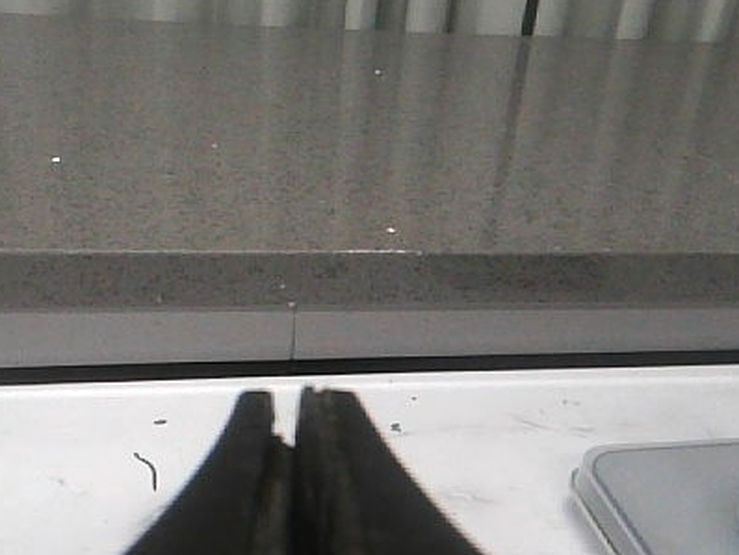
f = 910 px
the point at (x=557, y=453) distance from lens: 57.3 centimeters
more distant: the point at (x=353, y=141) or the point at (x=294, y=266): The point at (x=353, y=141)
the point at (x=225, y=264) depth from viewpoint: 56.4 centimeters
